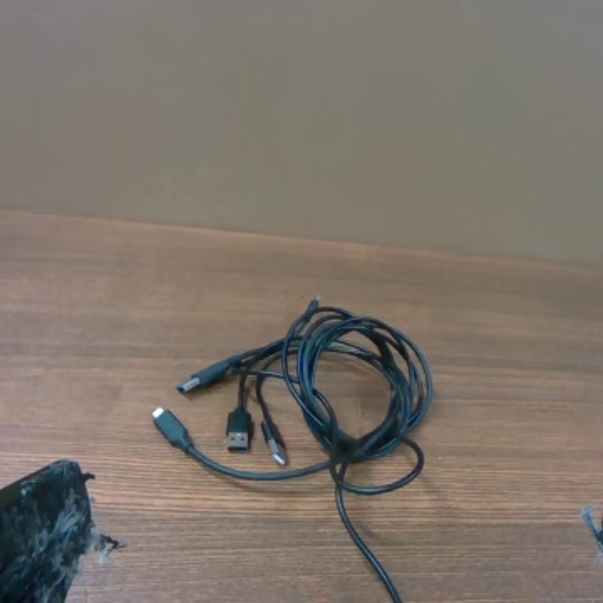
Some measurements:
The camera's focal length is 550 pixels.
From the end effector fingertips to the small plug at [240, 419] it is 26.0 cm.
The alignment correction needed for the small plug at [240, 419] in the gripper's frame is 7.2 cm left and 14.5 cm down.
